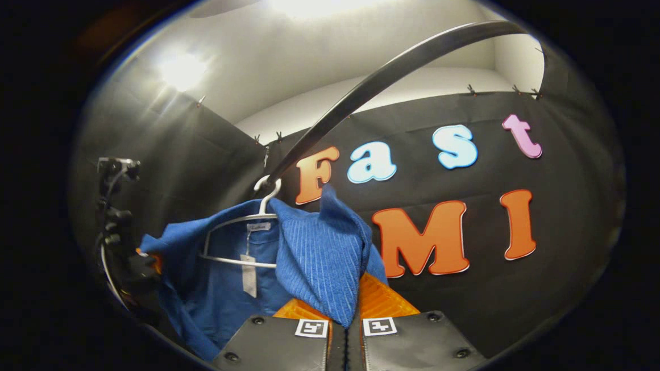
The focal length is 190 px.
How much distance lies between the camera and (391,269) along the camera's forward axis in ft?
1.955

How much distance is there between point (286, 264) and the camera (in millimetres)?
127

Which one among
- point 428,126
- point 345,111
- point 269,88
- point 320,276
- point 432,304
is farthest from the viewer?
point 269,88

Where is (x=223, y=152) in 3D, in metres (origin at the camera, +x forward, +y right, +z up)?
(1.016, -0.692, 0.243)

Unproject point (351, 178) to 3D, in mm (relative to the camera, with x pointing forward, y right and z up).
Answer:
(861, 103, 37)

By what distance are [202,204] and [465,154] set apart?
4.365 feet

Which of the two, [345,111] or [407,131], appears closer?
[345,111]

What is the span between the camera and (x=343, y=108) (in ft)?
0.509

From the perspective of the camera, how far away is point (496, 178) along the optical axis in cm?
51.4

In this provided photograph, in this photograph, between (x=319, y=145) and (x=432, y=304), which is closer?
(x=432, y=304)

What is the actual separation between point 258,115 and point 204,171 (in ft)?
5.928

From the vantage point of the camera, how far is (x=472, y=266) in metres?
0.450

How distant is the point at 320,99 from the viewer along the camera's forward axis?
1898 millimetres

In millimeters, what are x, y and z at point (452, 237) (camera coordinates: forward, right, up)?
(533, 448, -217)

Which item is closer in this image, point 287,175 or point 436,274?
point 436,274

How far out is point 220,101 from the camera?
6.235ft

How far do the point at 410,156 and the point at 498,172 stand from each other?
1.394 feet

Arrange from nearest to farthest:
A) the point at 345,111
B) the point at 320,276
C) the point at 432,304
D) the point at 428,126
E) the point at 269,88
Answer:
the point at 320,276 < the point at 345,111 < the point at 432,304 < the point at 428,126 < the point at 269,88

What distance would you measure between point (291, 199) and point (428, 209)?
70.1 cm

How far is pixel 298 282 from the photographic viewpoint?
0.105 meters

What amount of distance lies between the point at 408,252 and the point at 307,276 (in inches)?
24.31

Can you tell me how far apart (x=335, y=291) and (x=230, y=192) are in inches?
42.24

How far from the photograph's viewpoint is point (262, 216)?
31.0 cm
